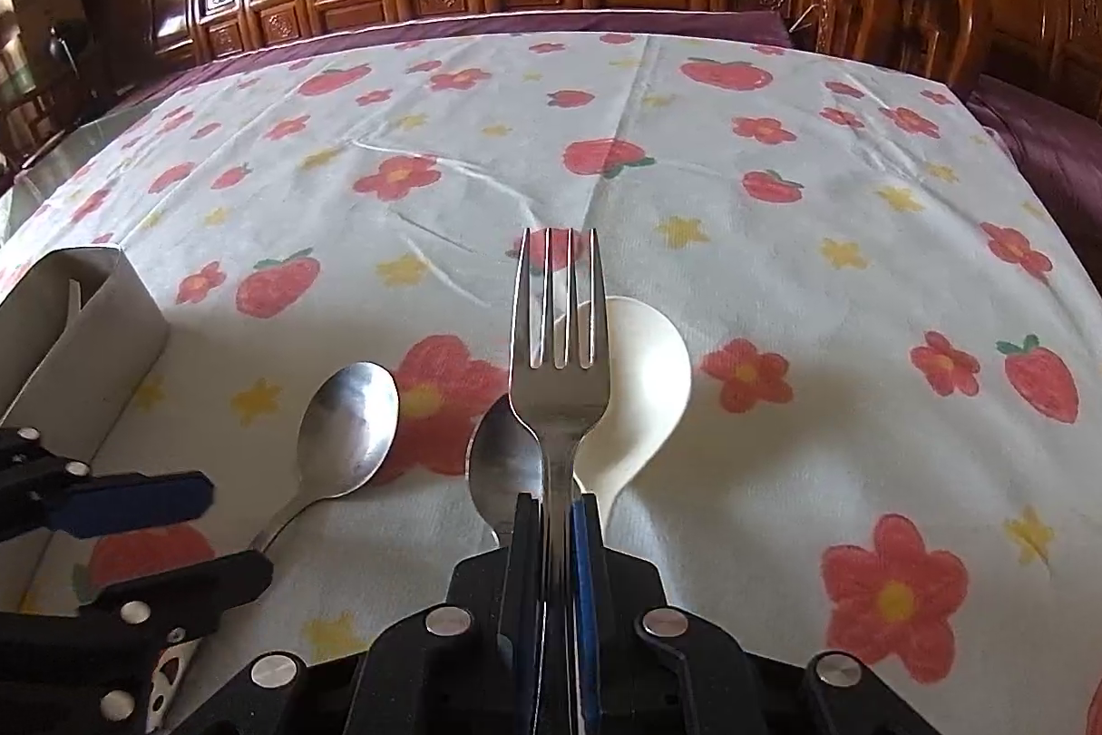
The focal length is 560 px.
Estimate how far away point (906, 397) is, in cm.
18.9
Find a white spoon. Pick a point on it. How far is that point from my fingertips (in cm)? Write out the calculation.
Where the fingertips would meet: at (559, 529), depth ≈ 12.9 cm
White spoon: at (640, 372), depth ≈ 18.2 cm
Ahead = object depth - fingertip depth = 18.2 - 12.9 = 5.3 cm
Right of the fingertips ≈ 2.7 cm
Down from the fingertips ≈ -3.8 cm
Straight-line distance = sqrt(ahead^2 + right^2 + down^2) = sqrt(5.3^2 + 2.7^2 + (-3.8)^2) = 7.1 cm
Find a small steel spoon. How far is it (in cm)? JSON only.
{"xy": [500, 463], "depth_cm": 17.4}
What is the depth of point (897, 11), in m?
0.437
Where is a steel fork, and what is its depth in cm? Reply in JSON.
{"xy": [560, 405], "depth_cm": 14.3}
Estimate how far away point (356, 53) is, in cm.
54.8
